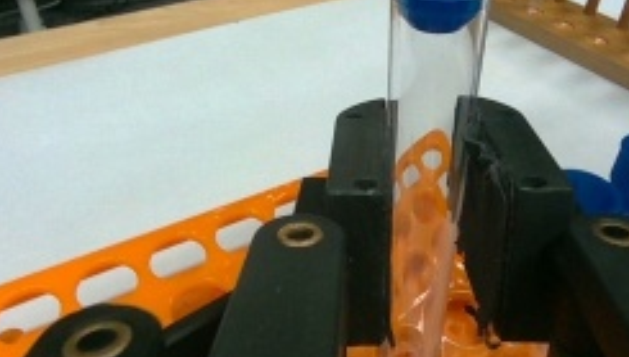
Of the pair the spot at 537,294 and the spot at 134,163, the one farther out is the spot at 134,163.
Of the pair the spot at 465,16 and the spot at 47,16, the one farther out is the spot at 47,16.
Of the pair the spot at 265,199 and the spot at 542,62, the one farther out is the spot at 542,62.
